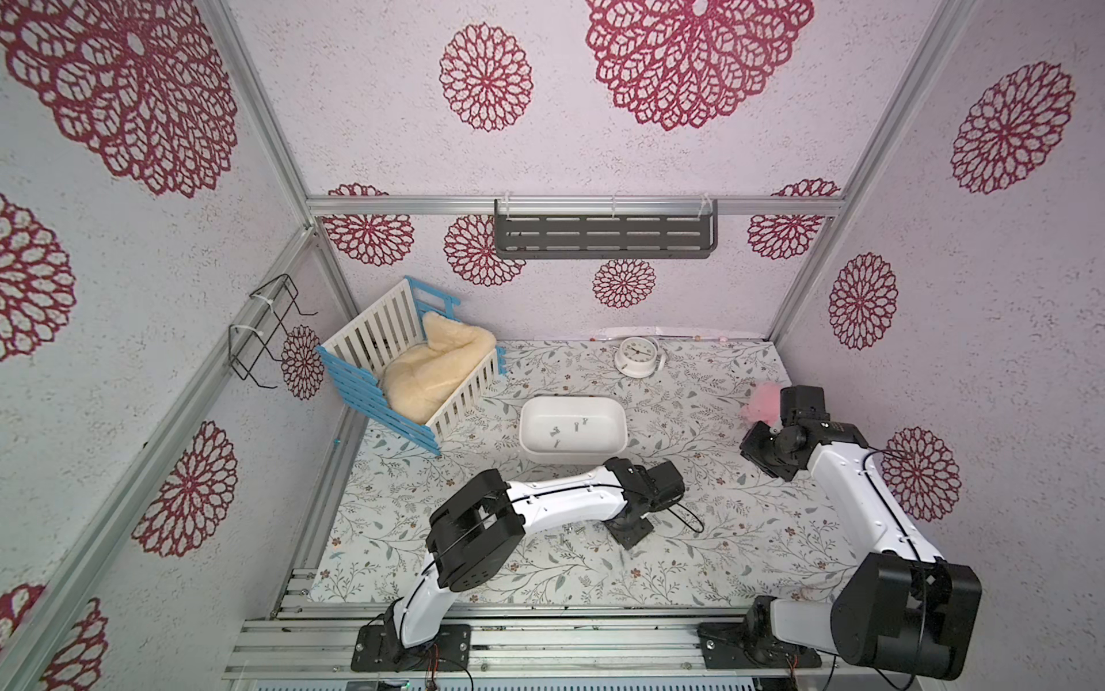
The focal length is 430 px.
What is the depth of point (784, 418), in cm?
69.2
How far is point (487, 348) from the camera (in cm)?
107.3
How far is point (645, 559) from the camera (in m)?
0.855
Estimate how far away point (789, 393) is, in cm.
69.5
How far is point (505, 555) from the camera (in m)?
0.498
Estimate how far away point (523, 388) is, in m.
1.134
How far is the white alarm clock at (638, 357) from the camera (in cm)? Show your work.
Opposite edges: (613, 357), (664, 357)
Actual size ~ 13.7 cm
Size in the image = 664 - 613 = 51 px
Distance = focal length * actual size / size in the image = 430 * 13.7 / 51 = 115.5 cm
